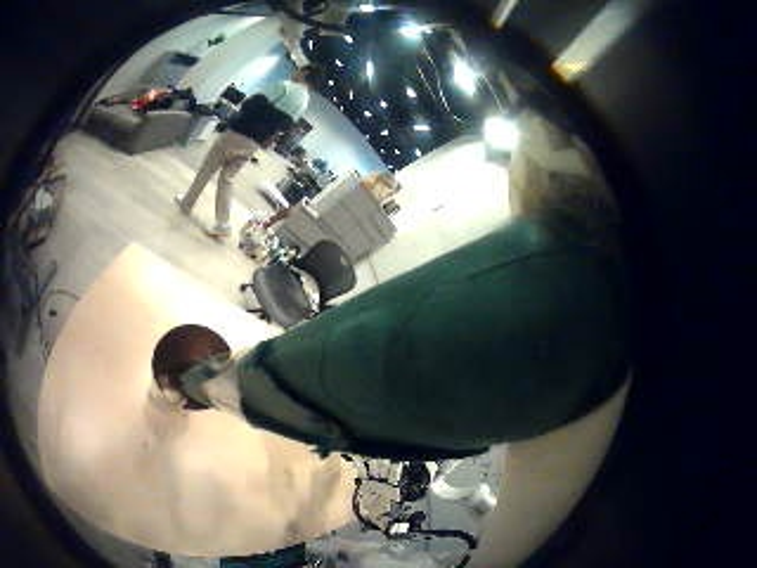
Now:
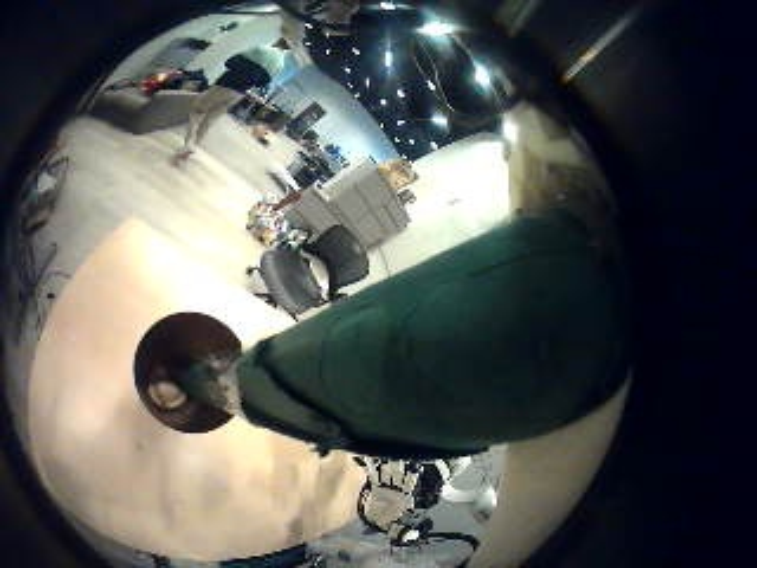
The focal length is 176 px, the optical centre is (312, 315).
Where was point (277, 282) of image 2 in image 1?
[270, 298]
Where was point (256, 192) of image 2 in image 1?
[247, 211]
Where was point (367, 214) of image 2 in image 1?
[354, 227]
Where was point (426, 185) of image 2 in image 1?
[410, 195]
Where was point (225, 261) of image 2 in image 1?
[220, 280]
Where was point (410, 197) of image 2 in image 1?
[394, 208]
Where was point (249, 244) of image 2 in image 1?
[242, 263]
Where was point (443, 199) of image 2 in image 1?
[427, 207]
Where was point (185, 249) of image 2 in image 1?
[181, 269]
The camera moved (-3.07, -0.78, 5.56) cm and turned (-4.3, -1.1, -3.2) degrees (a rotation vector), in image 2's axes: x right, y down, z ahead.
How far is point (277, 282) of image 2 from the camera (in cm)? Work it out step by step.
In image 1: (270, 298)
Lens distortion: small
Without the rotation = (270, 298) rotated by (4.3, 1.1, 3.2) degrees = (275, 282)
Disparity in x = 275 - 277 = -2 px, too small to triangulate
Depth by eye ≈ 101.9 cm
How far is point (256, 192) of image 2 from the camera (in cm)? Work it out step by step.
In image 1: (247, 211)
Lens distortion: too large to triangulate
Depth by eye ≈ 208.3 cm
